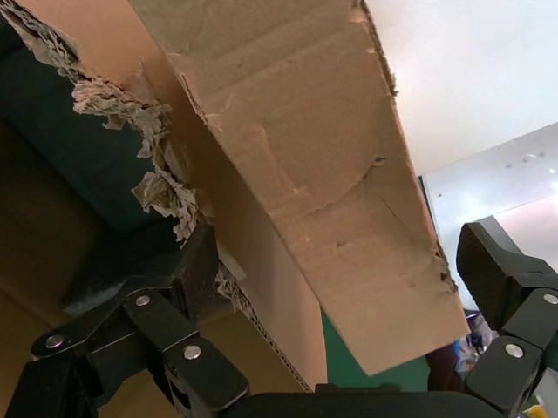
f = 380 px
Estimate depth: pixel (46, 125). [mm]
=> 414 mm
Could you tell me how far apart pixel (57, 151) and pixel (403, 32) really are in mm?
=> 377 mm
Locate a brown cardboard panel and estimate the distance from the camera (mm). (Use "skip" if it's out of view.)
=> (310, 156), 117 mm
